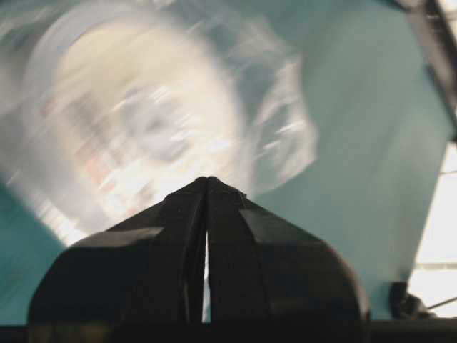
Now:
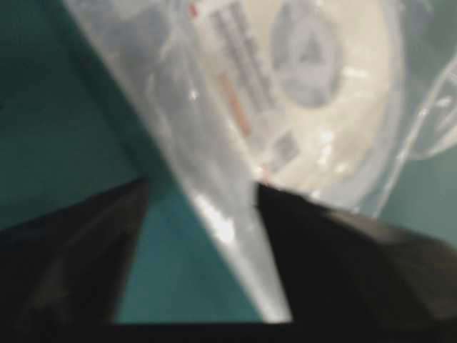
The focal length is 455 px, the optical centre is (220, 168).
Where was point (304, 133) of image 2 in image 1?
[165, 180]
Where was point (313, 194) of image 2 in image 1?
hidden
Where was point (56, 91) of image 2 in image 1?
out of view
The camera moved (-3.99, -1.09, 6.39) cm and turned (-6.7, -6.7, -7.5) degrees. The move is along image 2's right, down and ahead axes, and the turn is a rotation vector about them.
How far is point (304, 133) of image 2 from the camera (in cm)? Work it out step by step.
Same point in image 1: (165, 180)
Lens distortion: small
Corrected for the turn = (165, 180) rotated by (6.7, 6.7, 7.5) degrees = (221, 123)
Disparity in x = 221 - 304 = -83 px
Pixels from centre = 221 - 220 = 1 px
Depth = (focal length * move right - pixels from centre * move ahead) / disparity = (455 * (-3.99) - 1 * 6.39) / (-83) = (-1815.45 - 6.39) / (-83) = -1821.84 / (-83) = 21.9 cm
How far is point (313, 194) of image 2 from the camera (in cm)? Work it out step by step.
Same point in image 1: hidden, so can't triangulate
Depth by eye ~ 22.7 cm
